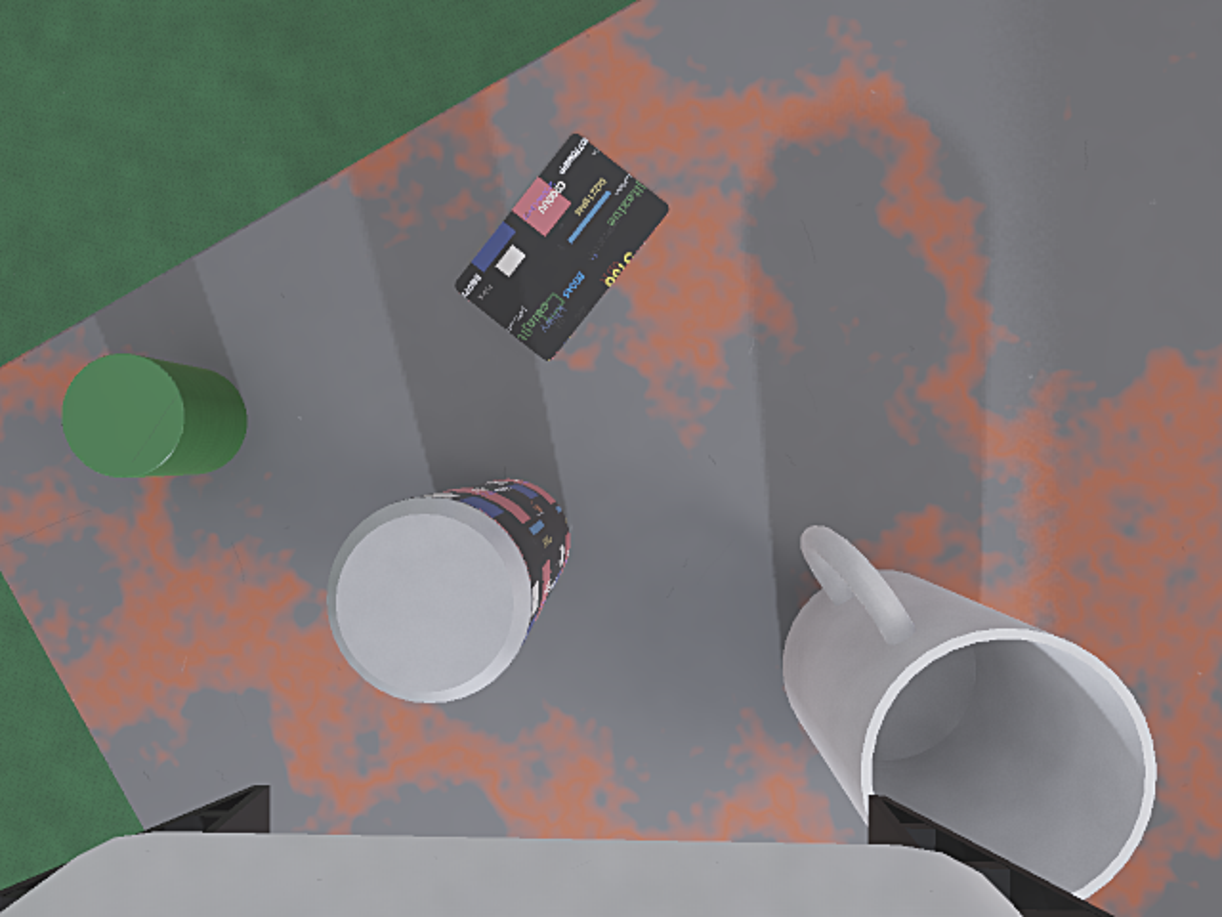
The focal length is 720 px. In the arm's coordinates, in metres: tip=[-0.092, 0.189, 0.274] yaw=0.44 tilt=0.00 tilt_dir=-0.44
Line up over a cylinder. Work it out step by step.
Cylinder: at (151, 417)
Where the gripper would land: (602, 601)
Error right in the image ≈ -0.169 m
Error up in the image ≈ 0.077 m
Image right, in the arm's axes = (cos(yaw), sin(yaw)) = (cos(0.44), sin(0.44)) = (0.905, 0.426)
Image up, in the arm's axes = (-sin(yaw), cos(yaw)) = (-0.426, 0.905)
Move = error right × image right + error up × image up = -0.169 × (0.905, 0.426) + 0.077 × (-0.426, 0.905) = (-0.186, -0.002) m
New position = tip + move = (-0.092, 0.189) + (-0.186, -0.002) = (-0.278, 0.187) m
Distance to move = √((-0.186)² + (-0.002)²) = 0.186 m
Lined up before moving (within 0.02 m)? 0.186 ≥ 0.02, so no
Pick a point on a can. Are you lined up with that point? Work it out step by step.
Can: at (445, 587)
Where the gripper would land: (602, 601)
Error right in the image ≈ -0.035 m
Error up in the image ≈ 0.031 m
Image right, in the arm's axes = (cos(yaw), sin(yaw)) = (cos(0.44), sin(0.44)) = (0.905, 0.426)
Image up, in the arm's axes = (-sin(yaw), cos(yaw)) = (-0.426, 0.905)
Move = error right × image right + error up × image up = -0.035 × (0.905, 0.426) + 0.031 × (-0.426, 0.905) = (-0.045, 0.013) m
New position = tip + move = (-0.092, 0.189) + (-0.045, 0.013) = (-0.137, 0.202) m
Distance to move = √((-0.045)² + 0.013²) = 0.047 m
Lined up (within 0.02 m)? 0.047 ≥ 0.02, so no
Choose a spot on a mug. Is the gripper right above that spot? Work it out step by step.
Mug: at (969, 719)
Where the gripper would land: (602, 601)
Error right in the image ≈ 0.154 m
Error up in the image ≈ -0.047 m
Image right, in the arm's axes = (cos(yaw), sin(yaw)) = (cos(0.44), sin(0.44)) = (0.905, 0.426)
Image up, in the arm's axes = (-sin(yaw), cos(yaw)) = (-0.426, 0.905)
Move = error right × image right + error up × image up = 0.154 × (0.905, 0.426) + (-0.047) × (-0.426, 0.905) = (0.159, 0.023) m
New position = tip + move = (-0.092, 0.189) + (0.159, 0.023) = (0.067, 0.212) m
Distance to move = √(0.159² + 0.023²) = 0.161 m
Lined up (within 0.02 m)? 0.161 ≥ 0.02, so no
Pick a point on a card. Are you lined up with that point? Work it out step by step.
Card: at (562, 247)
Where the gripper would land: (602, 601)
Error right in the image ≈ -0.018 m
Error up in the image ≈ 0.154 m
Image right, in the arm's axes = (cos(yaw), sin(yaw)) = (cos(0.44), sin(0.44)) = (0.905, 0.426)
Image up, in the arm's axes = (-sin(yaw), cos(yaw)) = (-0.426, 0.905)
Move = error right × image right + error up × image up = -0.018 × (0.905, 0.426) + 0.154 × (-0.426, 0.905) = (-0.082, 0.132) m
New position = tip + move = (-0.092, 0.189) + (-0.082, 0.132) = (-0.174, 0.321) m
Distance to move = √((-0.082)² + 0.132²) = 0.155 m
Lined up (within 0.02 m)? 0.155 ≥ 0.02, so no
